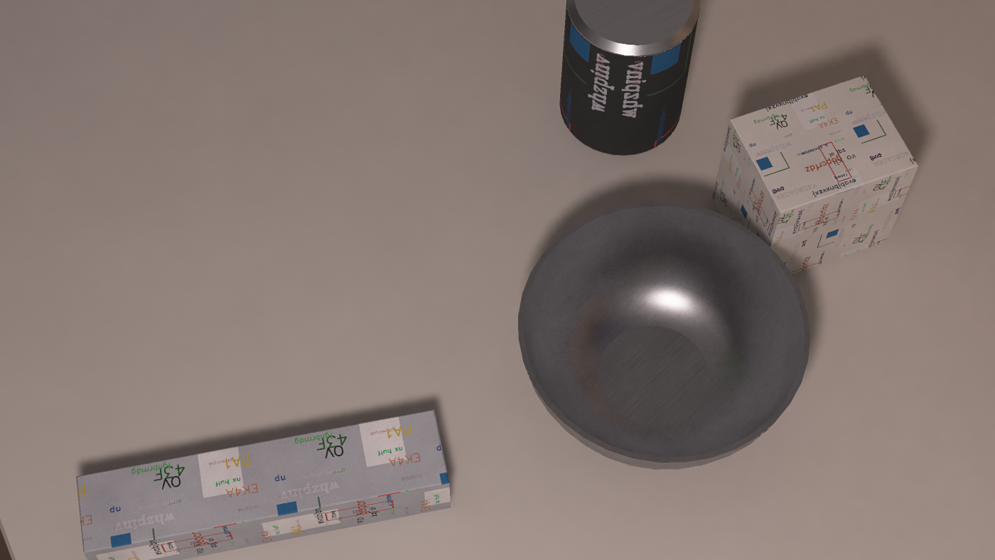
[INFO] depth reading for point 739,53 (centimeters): 105.9
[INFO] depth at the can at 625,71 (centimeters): 94.2
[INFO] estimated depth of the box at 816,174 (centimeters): 91.8
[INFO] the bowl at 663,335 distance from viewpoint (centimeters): 96.2
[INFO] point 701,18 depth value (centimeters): 107.2
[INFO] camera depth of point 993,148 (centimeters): 102.7
